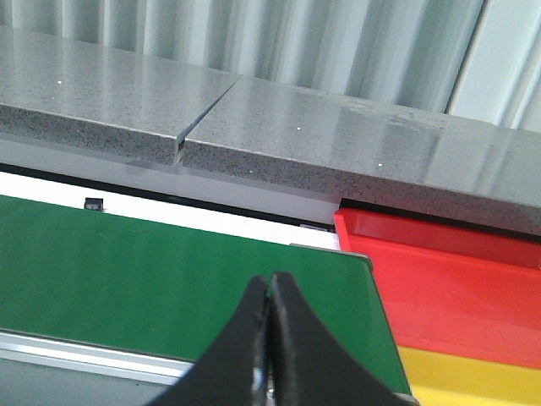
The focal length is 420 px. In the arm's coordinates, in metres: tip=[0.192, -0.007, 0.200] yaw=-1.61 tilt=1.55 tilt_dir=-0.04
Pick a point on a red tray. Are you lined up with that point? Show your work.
Red tray: pixel (461, 289)
Going straight down, the gripper lands: below the image
Gap right in the image ≈ 0.246 m
Gap up in the image ≈ 0.322 m
Image right, in the arm's axes = (cos(yaw), sin(yaw)) = (cos(-1.61), sin(-1.61)) = (-0.039, -0.999)
Image up, in the arm's axes = (-sin(yaw), cos(yaw)) = (0.999, -0.039)
Move = gap right * image right + gap up * image up = 0.246 * (-0.039, -0.999) + 0.322 * (0.999, -0.039) = (0.312, -0.258) m
New position = tip + move = (0.192, -0.007) + (0.312, -0.258) = (0.504, -0.265) m
Distance to move = sqrt(0.312^2 + (-0.258)^2) = 0.405 m
Lined up (within 0.02 m)? 0.405 >= 0.02, so no
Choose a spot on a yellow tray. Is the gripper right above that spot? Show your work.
Yellow tray: pixel (444, 380)
Going straight down, the gripper lands: below the image
Gap right in the image ≈ 0.165 m
Gap up in the image ≈ 0.169 m
Image right, in the arm's axes = (cos(yaw), sin(yaw)) = (cos(-1.61), sin(-1.61)) = (-0.039, -0.999)
Image up, in the arm's axes = (-sin(yaw), cos(yaw)) = (0.999, -0.039)
Move = gap right * image right + gap up * image up = 0.165 * (-0.039, -0.999) + 0.169 * (0.999, -0.039) = (0.162, -0.171) m
New position = tip + move = (0.192, -0.007) + (0.162, -0.171) = (0.354, -0.178) m
Distance to move = sqrt(0.162^2 + (-0.171)^2) = 0.236 m
Lined up (within 0.02 m)? 0.236 >= 0.02, so no
